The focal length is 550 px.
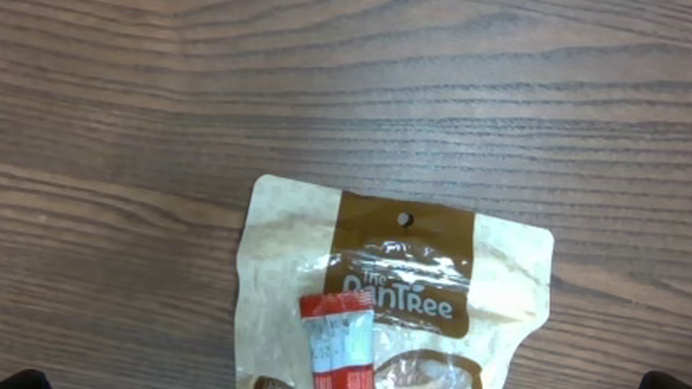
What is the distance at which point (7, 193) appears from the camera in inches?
10.61

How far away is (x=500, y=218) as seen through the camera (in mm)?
279

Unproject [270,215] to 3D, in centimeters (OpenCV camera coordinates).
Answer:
(-3.7, 1.1, 26.8)

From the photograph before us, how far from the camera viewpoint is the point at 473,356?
253 millimetres

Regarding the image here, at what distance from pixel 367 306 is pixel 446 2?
154 mm

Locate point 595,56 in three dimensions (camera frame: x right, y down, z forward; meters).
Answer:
(0.126, -0.070, 0.278)

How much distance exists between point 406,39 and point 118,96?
14.6 centimetres

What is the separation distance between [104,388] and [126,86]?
15.5cm

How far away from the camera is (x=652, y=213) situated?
11.13 inches

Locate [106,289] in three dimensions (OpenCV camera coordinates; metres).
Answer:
(-0.122, 0.048, 0.273)

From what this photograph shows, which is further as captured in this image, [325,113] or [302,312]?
[325,113]

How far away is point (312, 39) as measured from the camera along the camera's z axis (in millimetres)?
272

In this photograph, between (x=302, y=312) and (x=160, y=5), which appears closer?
(x=302, y=312)

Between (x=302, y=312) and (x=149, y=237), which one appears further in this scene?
(x=149, y=237)

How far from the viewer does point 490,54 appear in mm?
276

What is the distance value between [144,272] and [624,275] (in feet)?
0.812

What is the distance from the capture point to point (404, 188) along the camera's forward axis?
27.7 cm

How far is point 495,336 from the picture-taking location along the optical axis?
10.08 inches

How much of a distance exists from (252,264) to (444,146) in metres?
0.112

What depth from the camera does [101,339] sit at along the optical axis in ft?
0.900
